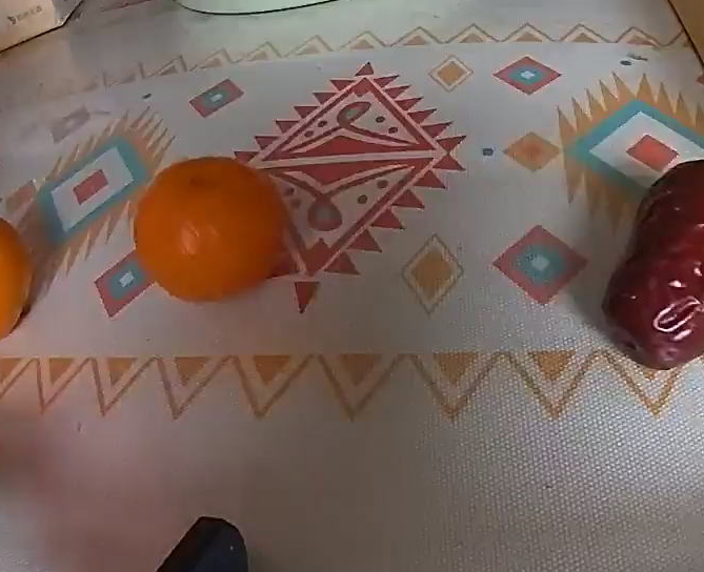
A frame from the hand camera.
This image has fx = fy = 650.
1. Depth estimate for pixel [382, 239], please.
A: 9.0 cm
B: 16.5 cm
B: 16.5 cm
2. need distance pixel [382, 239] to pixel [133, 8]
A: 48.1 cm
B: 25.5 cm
B: 25.5 cm
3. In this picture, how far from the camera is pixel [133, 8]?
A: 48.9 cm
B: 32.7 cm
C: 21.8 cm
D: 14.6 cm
B: 32.7 cm
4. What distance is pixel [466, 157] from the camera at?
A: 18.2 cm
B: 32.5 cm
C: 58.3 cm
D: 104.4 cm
A: 18.2 cm
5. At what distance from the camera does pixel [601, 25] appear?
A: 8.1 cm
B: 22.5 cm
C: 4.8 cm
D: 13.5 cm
B: 22.5 cm
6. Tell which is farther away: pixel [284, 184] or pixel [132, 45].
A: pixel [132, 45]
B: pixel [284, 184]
A: pixel [132, 45]
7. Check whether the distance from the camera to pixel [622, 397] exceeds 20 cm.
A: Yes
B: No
B: No
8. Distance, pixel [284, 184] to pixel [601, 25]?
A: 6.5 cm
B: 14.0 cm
B: 14.0 cm
